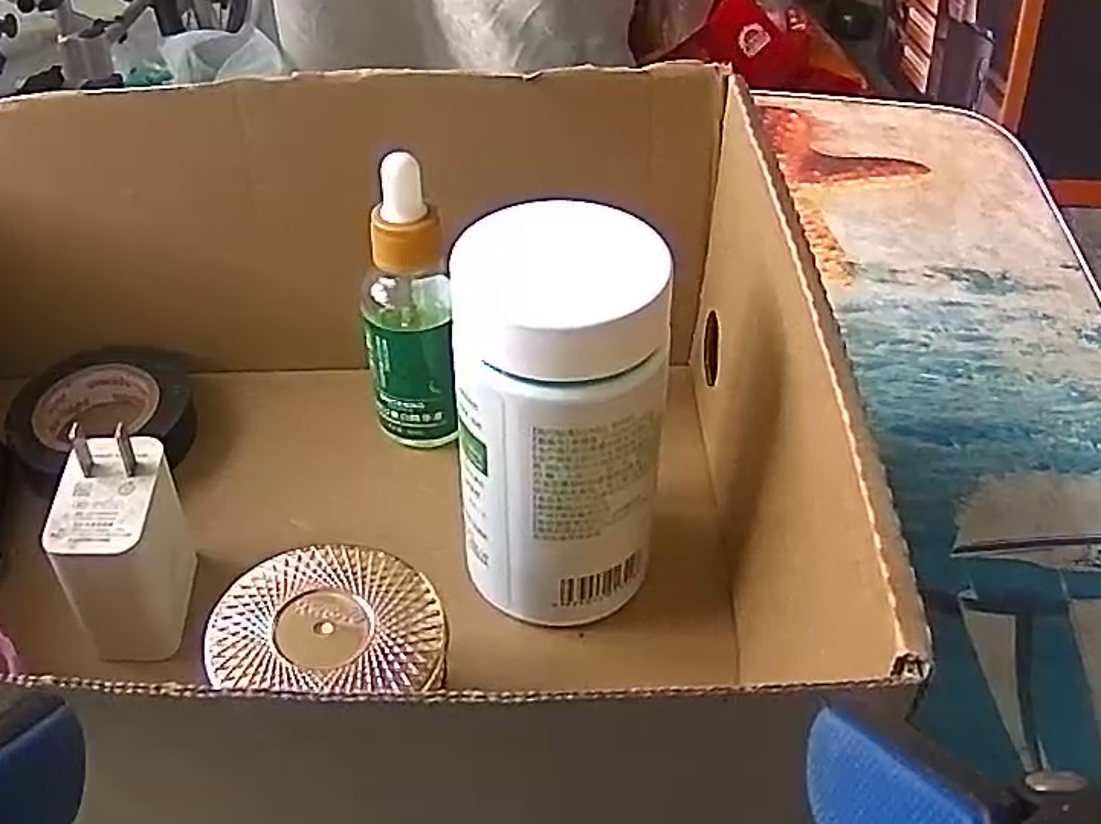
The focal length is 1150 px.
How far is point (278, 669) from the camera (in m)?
0.263
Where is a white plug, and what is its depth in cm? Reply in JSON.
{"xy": [116, 531], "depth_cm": 29.2}
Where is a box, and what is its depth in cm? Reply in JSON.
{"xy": [608, 778], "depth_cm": 18.9}
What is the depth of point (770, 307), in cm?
27.6
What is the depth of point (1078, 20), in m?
1.123
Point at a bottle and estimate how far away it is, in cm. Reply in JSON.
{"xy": [405, 304], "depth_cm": 34.1}
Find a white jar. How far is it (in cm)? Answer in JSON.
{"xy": [558, 290], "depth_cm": 25.7}
